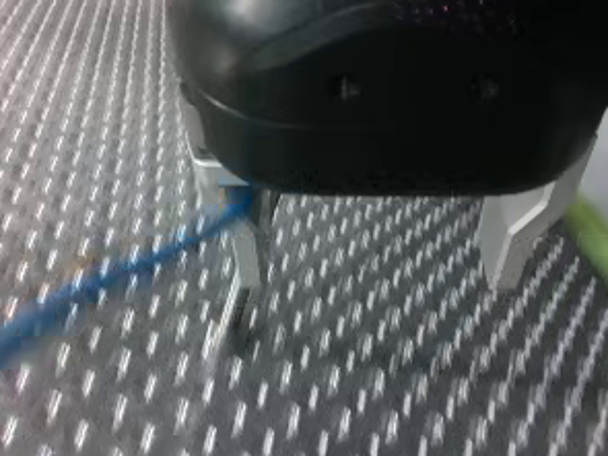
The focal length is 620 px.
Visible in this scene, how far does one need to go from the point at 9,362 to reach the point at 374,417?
130mm

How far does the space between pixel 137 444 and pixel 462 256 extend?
0.727ft

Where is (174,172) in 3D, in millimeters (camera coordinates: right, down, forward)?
(-69, -30, 339)

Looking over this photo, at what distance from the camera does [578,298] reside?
36.0 centimetres

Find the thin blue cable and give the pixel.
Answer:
[83, 291]

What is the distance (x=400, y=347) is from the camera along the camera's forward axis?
0.907ft

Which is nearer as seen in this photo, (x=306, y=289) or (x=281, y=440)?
(x=281, y=440)

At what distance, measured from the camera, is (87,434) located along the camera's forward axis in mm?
198

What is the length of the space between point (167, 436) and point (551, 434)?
0.521 feet

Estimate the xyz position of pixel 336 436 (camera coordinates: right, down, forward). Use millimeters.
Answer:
(12, 75, 225)

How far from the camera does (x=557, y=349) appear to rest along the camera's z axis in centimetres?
31.0

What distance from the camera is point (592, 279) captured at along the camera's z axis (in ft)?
1.264

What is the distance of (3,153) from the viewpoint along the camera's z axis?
0.307m

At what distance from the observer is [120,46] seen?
45.9 centimetres

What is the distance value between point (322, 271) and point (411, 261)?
0.190ft

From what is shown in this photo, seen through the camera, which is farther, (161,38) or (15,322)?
(161,38)

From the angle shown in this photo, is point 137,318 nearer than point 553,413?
Yes

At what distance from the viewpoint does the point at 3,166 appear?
29.8cm
